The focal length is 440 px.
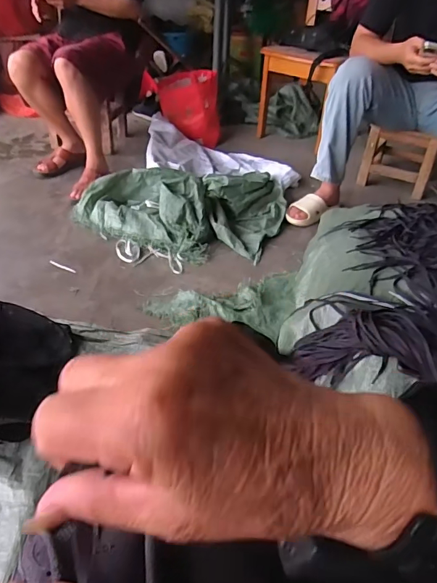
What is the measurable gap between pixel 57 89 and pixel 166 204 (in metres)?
0.808

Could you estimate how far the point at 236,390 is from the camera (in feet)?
0.491

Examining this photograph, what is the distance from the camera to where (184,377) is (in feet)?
0.468

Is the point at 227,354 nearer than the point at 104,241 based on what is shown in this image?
Yes

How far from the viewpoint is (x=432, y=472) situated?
5.81 inches

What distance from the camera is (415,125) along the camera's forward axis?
177.8cm

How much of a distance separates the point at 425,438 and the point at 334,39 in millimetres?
2339

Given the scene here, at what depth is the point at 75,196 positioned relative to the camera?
5.644 feet

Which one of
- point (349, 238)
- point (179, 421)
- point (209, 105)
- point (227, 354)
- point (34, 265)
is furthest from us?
point (209, 105)

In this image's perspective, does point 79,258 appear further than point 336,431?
Yes

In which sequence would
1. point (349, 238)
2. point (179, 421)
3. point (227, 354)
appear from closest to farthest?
point (179, 421)
point (227, 354)
point (349, 238)

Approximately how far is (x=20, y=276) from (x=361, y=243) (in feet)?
3.381

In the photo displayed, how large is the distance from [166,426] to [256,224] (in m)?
1.574

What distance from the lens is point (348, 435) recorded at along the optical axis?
0.498ft

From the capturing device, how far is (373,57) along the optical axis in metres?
1.498

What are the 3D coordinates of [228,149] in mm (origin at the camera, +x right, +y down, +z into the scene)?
(57, -796, 2457)

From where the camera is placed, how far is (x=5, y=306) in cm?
95.5

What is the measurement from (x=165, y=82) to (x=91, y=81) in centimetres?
73.4

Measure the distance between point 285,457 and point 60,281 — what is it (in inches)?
52.63

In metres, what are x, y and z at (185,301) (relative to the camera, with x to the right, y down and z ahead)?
(-0.095, 0.027, 1.259)

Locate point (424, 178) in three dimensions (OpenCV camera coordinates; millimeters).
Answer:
(886, -487, 1889)

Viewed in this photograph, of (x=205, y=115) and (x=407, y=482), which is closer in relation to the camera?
(x=407, y=482)

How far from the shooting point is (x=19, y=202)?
1779mm
